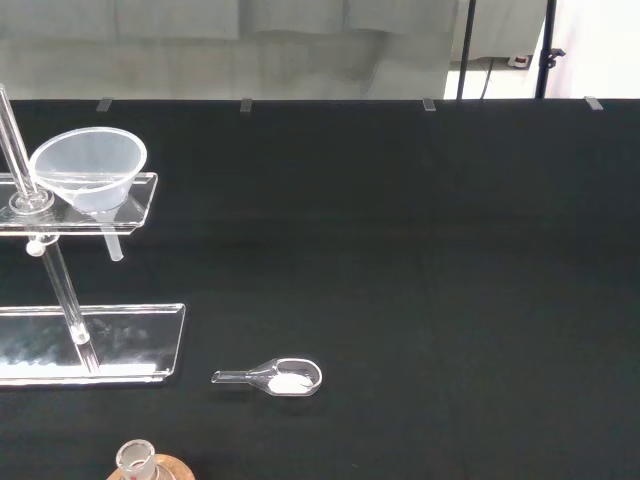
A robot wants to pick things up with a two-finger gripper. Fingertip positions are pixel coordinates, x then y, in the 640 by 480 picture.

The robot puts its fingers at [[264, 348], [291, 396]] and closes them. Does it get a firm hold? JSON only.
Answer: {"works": true}

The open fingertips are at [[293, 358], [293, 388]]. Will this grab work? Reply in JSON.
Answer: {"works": true}

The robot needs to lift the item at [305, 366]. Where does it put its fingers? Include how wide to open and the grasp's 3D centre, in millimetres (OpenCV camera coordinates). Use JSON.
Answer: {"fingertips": [[270, 398], [290, 356]], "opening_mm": 53, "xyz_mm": [-41, 134, 602]}

